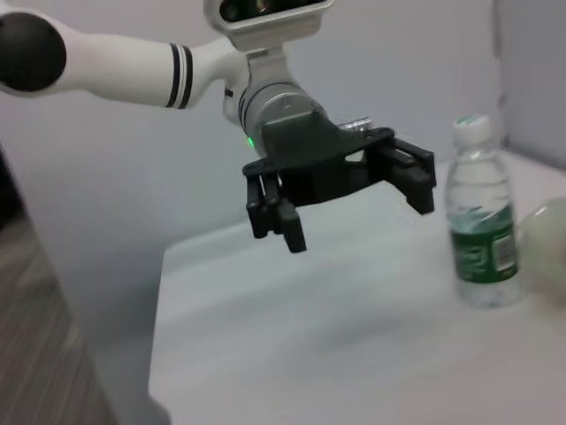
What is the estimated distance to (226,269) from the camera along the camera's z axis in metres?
0.75

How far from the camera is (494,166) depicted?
1.572 feet

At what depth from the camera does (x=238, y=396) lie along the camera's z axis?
0.49m

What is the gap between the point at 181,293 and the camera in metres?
0.72

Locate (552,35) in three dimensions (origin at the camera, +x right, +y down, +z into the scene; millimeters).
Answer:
(358, -242, 735)

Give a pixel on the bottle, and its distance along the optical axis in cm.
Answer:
[483,238], 48.6 cm

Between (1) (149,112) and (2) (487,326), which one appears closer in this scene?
(2) (487,326)

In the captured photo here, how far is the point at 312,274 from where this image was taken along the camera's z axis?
0.67 metres

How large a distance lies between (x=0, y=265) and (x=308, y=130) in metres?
3.20

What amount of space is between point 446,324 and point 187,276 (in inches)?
15.15

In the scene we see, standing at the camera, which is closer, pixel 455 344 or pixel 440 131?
pixel 455 344

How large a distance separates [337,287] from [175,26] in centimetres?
46.5

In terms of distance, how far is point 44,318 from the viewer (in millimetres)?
2296

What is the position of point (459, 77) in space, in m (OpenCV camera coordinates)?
(0.285, -0.228, 0.901)

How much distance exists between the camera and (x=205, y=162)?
88.7cm

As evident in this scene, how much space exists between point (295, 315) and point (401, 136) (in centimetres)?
45.3

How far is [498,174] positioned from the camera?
1.569 ft
